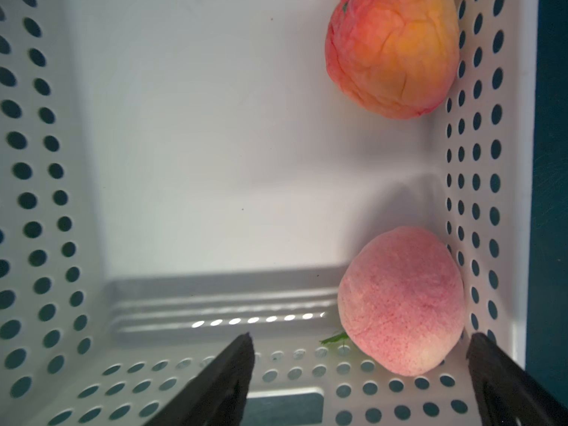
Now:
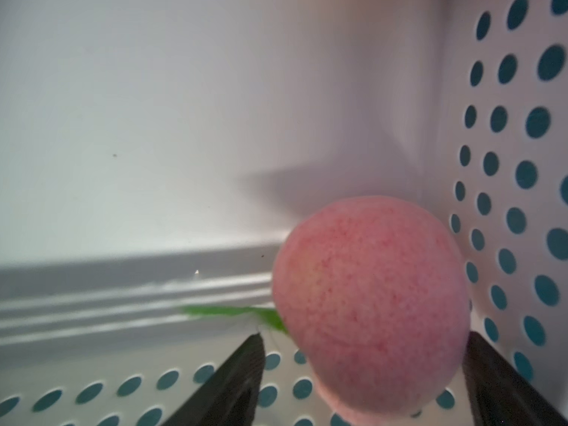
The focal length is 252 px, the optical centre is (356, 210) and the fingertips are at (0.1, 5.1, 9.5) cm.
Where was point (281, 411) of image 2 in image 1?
[328, 380]
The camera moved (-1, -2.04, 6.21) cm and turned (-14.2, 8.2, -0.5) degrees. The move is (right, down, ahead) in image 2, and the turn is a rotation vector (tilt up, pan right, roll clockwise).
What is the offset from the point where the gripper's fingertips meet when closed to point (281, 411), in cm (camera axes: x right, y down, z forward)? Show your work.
Same point in image 1: (328, 380)
Lens distortion: small
With the camera's turn undone = (328, 380) rotated by (14.2, -8.2, 0.5) degrees = (295, 303)
Shift in y = 303 − 411 = -108 px
Pixels from centre = 303 − 210 = 93 px
Depth = (focal length × move down − pixels from centre × move ahead) / shift = (252 × (-2.04) − 93 × 6.21) / (-108) = (-514.08 − 577.53) / (-108) = -1091.61 / (-108) = 10.1 cm
Right of the camera ≈ -3.0 cm
Down from the camera ≈ 7.6 cm
From the fingertips = (right, down, depth) − fingertips = (-3.0, 7.6, 10.1) − (0.1, 5.1, 9.5) = (-3.1, 2.5, 0.6) cm
Would closing now pinch that exact spot? no
